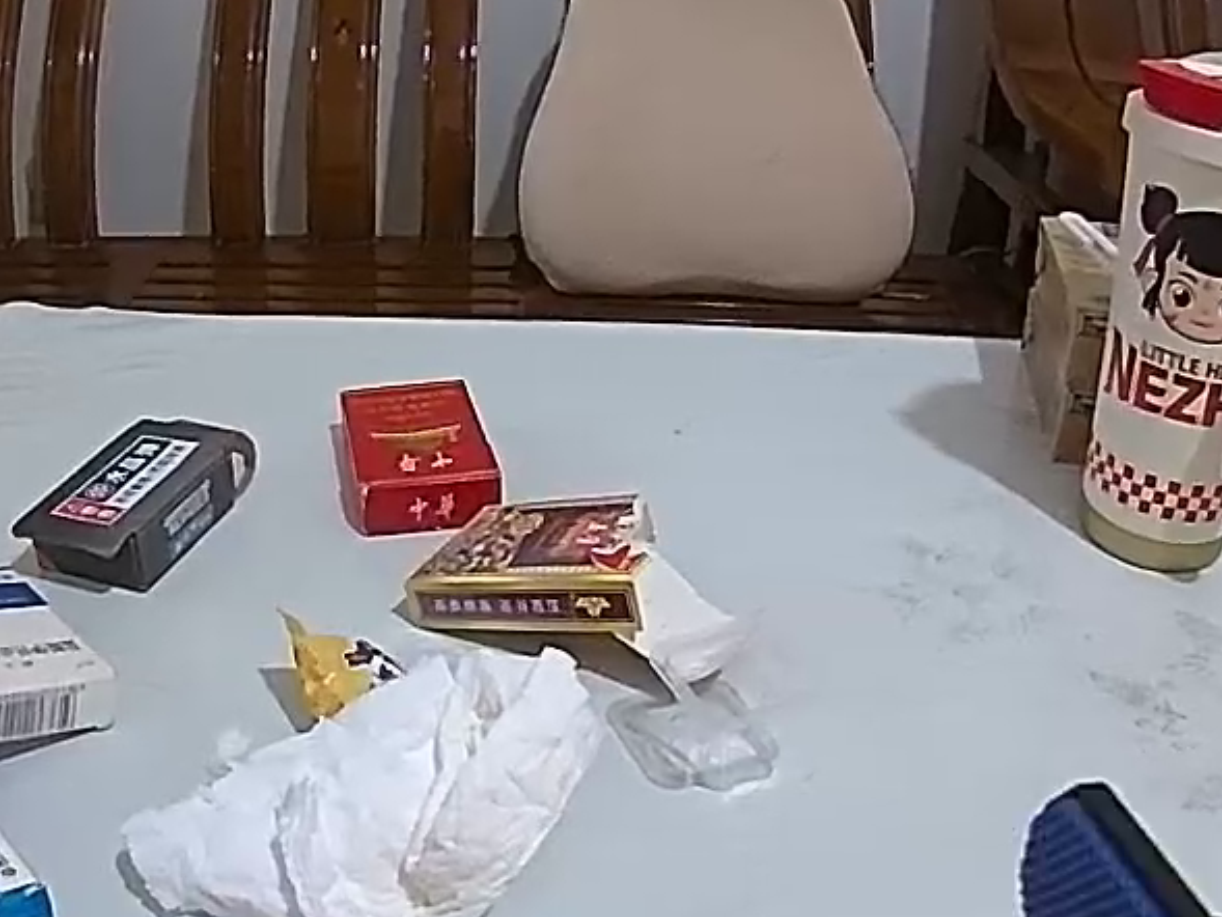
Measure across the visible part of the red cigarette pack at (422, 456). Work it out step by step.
True size ≈ 6.0 cm
Edge pixels: (342, 463), (493, 450)
Size in the image = √((493 − 342)² + (463 − 450)²) = 152 px
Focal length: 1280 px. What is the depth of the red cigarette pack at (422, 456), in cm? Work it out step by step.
Distance = focal length × true size / size in the image = 1280 × 6.0 / 152 = 50.5 cm
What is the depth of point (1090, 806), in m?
0.099
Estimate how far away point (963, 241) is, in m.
1.511
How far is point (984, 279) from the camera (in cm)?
142.7
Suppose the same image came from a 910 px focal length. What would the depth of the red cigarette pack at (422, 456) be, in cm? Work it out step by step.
Distance = focal length × true size / size in the image = 910 × 6.0 / 152 = 35.9 cm
